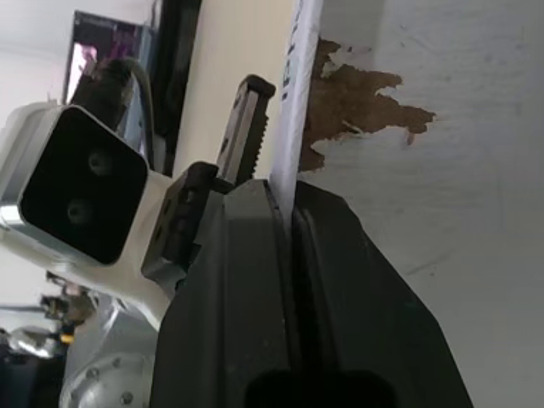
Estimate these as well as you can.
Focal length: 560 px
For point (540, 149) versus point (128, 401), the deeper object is point (128, 401).
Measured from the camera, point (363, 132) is 125 mm away.
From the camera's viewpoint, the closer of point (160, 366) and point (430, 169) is point (160, 366).
